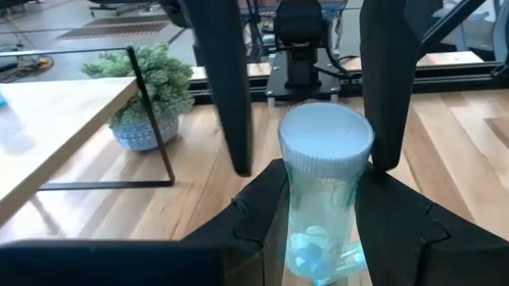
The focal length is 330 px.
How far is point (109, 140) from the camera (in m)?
0.517
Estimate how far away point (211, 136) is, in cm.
50.4
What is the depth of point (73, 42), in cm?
378.1
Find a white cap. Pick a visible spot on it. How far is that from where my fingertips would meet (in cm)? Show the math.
Where the fingertips would meet: at (327, 177), depth ≈ 11.0 cm
White cap: at (325, 131), depth ≈ 9.4 cm
Forward = object depth − fingertip depth = 9.4 − 11.0 = -1.6 cm
Right of the fingertips ≈ -0.2 cm
Down from the fingertips ≈ -1.6 cm
Total distance = √(forward² + right² + down²) = √((-1.6)² + (-0.2)² + (-1.6)²) = 2.3 cm
